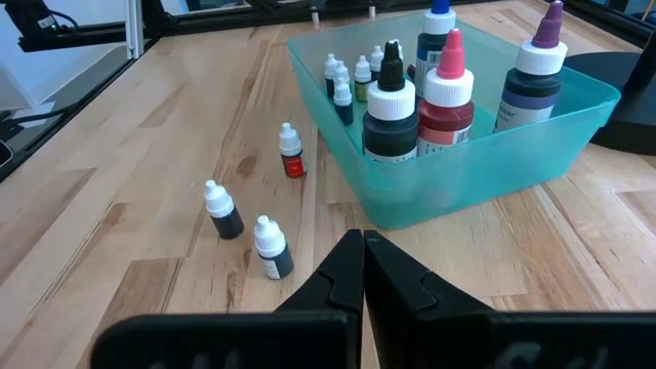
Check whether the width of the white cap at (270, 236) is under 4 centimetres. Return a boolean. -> True
